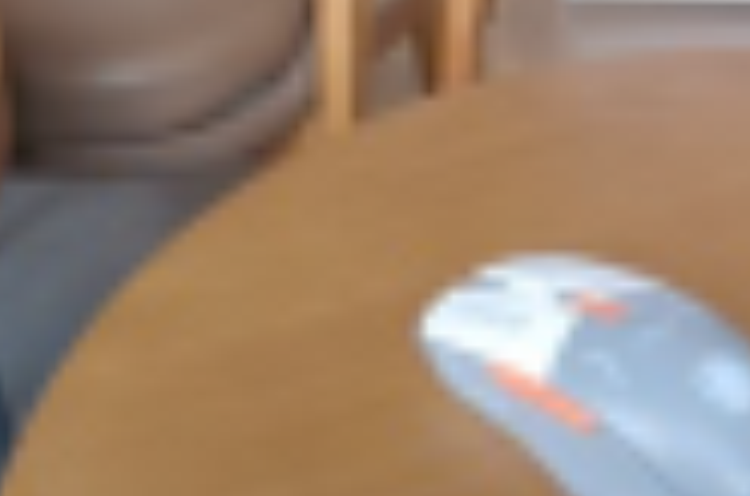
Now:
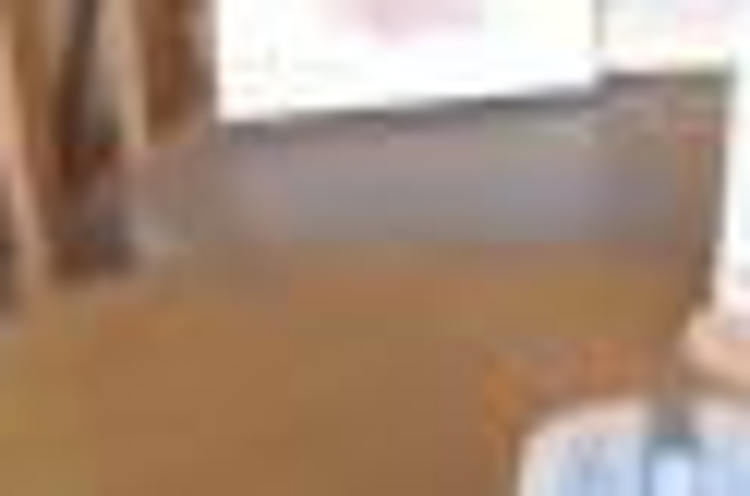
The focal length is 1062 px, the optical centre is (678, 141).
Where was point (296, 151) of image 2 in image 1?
[641, 25]
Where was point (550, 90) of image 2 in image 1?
out of view
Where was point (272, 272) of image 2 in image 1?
out of view
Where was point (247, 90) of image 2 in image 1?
out of view
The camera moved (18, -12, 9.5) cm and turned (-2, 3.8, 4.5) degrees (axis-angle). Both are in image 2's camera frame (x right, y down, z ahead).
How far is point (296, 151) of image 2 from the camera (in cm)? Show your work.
Same point in image 1: (641, 25)
Lens distortion: too large to triangulate
Estimated depth ≈ 70.8 cm
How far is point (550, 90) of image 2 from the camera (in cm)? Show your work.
Same point in image 1: out of view, so can't triangulate
Estimated depth ≈ 80.3 cm
